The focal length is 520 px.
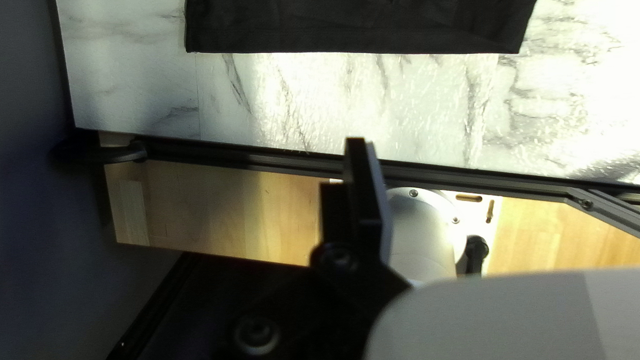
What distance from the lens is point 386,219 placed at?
0.112 metres

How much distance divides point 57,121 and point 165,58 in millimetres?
159

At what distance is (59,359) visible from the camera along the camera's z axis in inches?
26.15

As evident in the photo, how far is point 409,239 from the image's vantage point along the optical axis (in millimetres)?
491

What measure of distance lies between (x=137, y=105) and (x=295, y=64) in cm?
19.4

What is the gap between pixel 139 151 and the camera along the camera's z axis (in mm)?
591

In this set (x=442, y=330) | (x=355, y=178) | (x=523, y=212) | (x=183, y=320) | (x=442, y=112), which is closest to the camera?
(x=442, y=330)

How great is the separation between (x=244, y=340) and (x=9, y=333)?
59.5cm

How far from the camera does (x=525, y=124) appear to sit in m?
0.527

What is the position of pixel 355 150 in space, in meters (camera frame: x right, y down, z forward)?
(0.009, -0.008, 0.131)

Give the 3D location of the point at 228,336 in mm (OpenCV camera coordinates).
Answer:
(-16, 27, 92)

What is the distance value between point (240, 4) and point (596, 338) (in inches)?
19.75

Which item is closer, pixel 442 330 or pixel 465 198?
pixel 442 330

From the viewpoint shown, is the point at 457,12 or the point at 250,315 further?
the point at 457,12

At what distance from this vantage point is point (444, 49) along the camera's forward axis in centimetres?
50.4

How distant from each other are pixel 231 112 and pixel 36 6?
23.4 cm

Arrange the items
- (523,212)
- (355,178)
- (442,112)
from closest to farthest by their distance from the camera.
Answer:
1. (355,178)
2. (442,112)
3. (523,212)

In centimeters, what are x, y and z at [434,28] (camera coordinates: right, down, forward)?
(10.9, -14.5, 49.7)

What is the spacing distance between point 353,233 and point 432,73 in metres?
0.439

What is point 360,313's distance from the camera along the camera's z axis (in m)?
0.092

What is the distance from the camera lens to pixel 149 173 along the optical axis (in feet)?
2.095

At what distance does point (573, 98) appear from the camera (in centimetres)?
50.8

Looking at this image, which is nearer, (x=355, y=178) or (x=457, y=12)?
(x=355, y=178)
